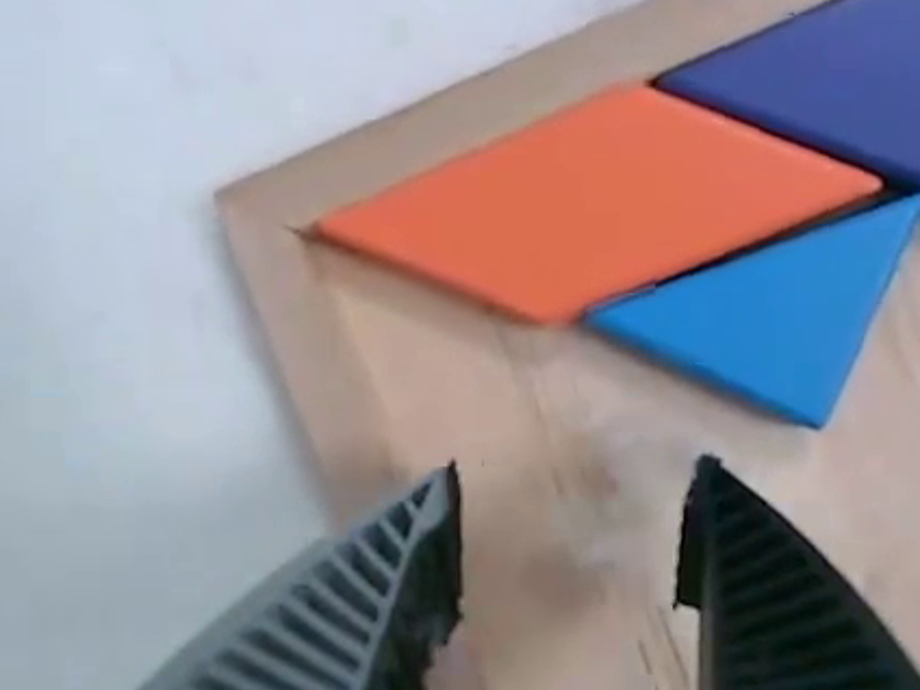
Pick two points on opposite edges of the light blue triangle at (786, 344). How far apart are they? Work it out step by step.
Actual size ≈ 2.4 cm
Opposite edges: (751, 249), (817, 426)
Size in pixels = √((817 - 751)² + (426 - 249)²) = 189 px
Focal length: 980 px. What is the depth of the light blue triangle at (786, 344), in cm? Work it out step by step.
Distance from the camera = focal length · actual size / size in pixels = 980 · 2.4 / 189 = 12.4 cm
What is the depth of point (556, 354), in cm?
13.6
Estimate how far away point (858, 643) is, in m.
0.091
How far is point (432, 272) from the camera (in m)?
0.130
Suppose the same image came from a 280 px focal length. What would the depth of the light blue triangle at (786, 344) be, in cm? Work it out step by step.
Distance from the camera = focal length · actual size / size in pixels = 280 · 2.4 / 189 = 3.6 cm
